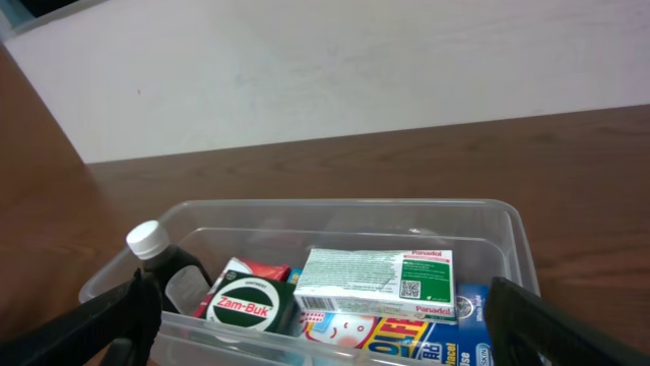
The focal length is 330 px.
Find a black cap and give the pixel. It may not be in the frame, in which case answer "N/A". N/A
Where in the image do you see a blue box, and how far from the camera (in inches)? It may not be in the frame, in which case answer "N/A". [437, 341], 8.6 inches
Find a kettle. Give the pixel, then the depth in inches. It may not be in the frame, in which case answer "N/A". N/A
Checking: how far is the surface at [619, 81] from the surface at [414, 244]? About 17.2 inches
Point to a white cap, then give the depth in inches. It may not be in the frame, in which case answer "N/A". [145, 239], 10.6 inches
What's the z-distance of the surface at [544, 39] from the camera? About 18.0 inches
Do you have the green-and-white Zam-Buk tin in sight? Write 1 for yes and 0 for no. 1
Give the pixel coordinates of the dark bottle. It may not be in the frame, in which case answer "N/A". [160, 257]
